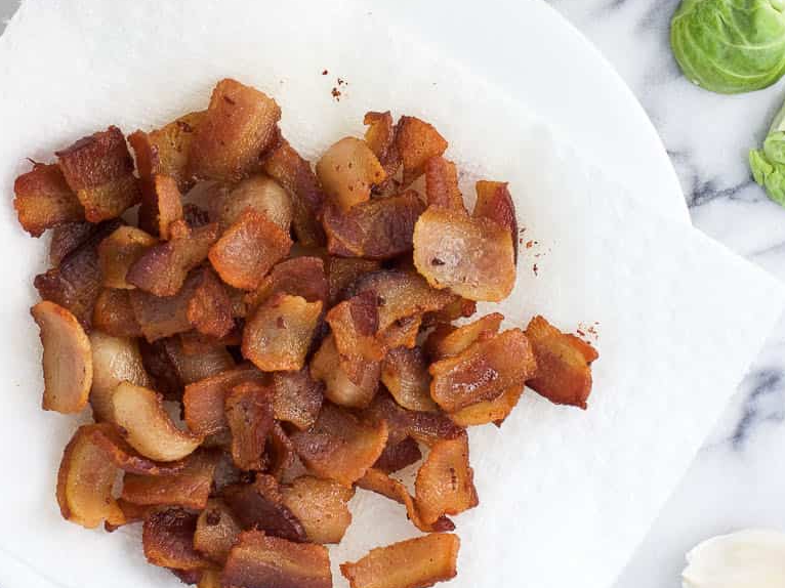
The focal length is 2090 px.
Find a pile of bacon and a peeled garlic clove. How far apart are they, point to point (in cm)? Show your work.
Pile of bacon: pixel (278, 343), depth ≈ 46.4 cm
Peeled garlic clove: pixel (751, 576), depth ≈ 51.0 cm
Gap in the image plane ≈ 13.1 cm
Depth gap = 51.0 - 46.4 = 4.6 cm
Straight-line distance = sqrt(gap in the image plane^2 + depth gap^2) = sqrt(13.1^2 + 4.6^2) = 13.9 cm
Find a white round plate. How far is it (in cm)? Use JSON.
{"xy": [453, 29], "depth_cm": 48.2}
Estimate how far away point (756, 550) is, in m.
0.511
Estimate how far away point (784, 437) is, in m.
0.518
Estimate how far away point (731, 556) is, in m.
0.511
